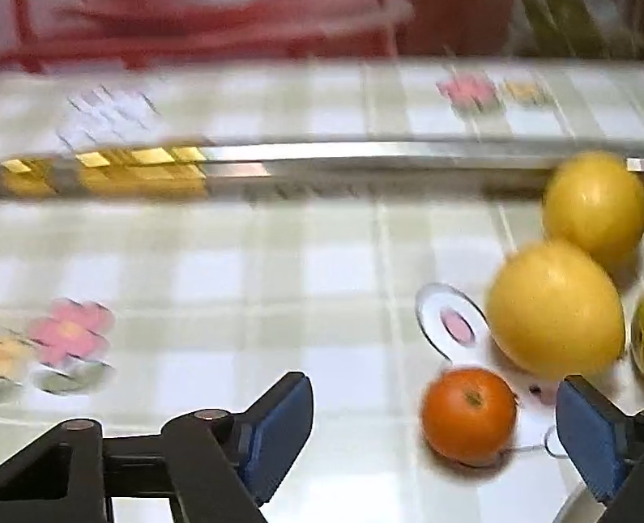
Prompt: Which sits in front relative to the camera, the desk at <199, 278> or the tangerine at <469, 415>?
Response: tangerine

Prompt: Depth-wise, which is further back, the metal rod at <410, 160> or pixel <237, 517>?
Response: metal rod at <410, 160>

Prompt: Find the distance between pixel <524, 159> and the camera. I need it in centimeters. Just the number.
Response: 31.7

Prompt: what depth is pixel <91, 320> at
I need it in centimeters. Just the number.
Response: 29.1

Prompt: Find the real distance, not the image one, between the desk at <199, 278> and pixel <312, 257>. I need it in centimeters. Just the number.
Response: 5.9

